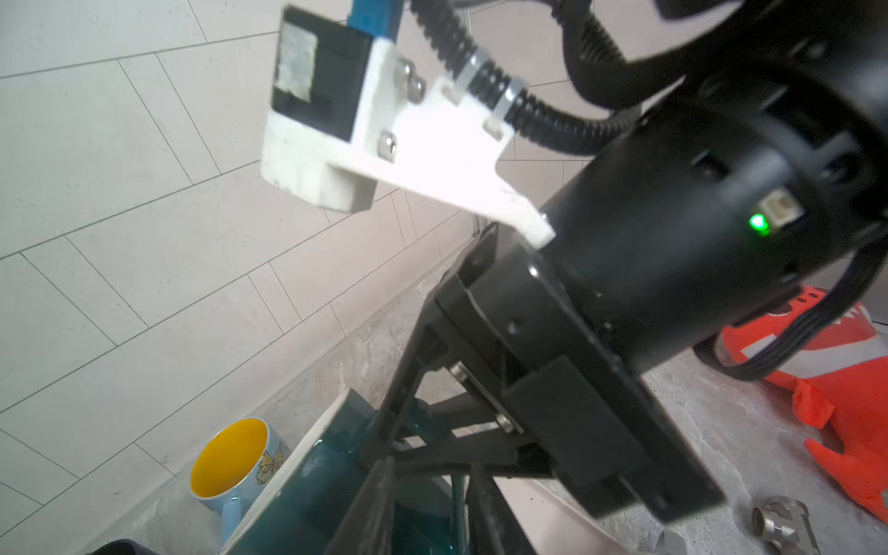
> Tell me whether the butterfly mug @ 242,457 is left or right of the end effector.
In this image, the butterfly mug @ 242,457 sits on the gripper's left.
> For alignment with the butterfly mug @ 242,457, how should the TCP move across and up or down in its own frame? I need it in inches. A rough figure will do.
The alignment correction needed for the butterfly mug @ 242,457 in the gripper frame is 9 in to the left and 9 in down.
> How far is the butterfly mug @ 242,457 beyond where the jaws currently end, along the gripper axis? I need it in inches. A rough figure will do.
The along-axis distance from the fingertips to the butterfly mug @ 242,457 works out to 8 in.
